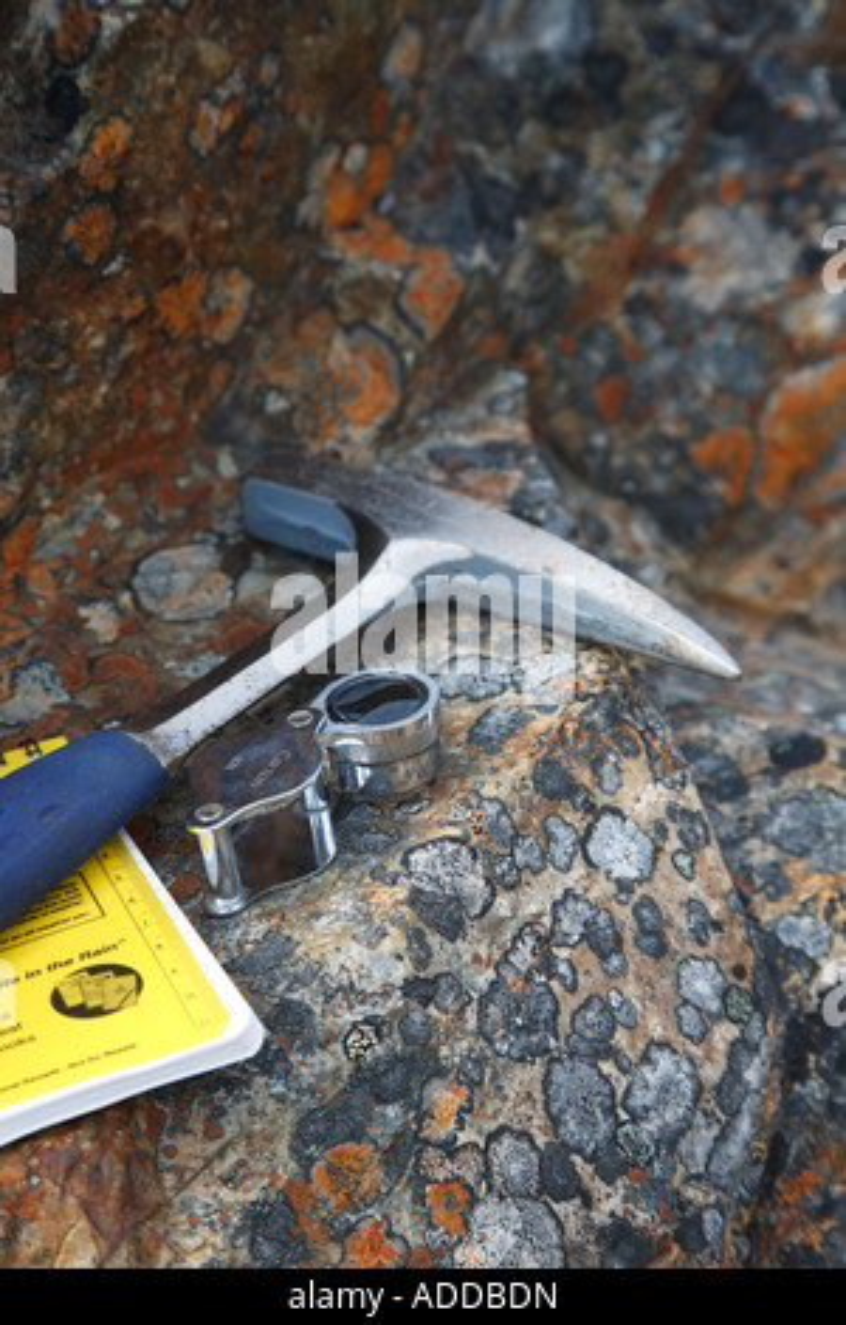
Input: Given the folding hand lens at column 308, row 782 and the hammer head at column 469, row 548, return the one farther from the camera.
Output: the hammer head
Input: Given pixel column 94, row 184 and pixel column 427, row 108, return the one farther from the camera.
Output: pixel column 427, row 108
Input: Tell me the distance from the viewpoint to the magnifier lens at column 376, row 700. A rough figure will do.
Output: about 374 mm
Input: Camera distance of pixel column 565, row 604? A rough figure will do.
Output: about 399 mm
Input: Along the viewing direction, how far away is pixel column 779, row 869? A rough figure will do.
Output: about 406 mm
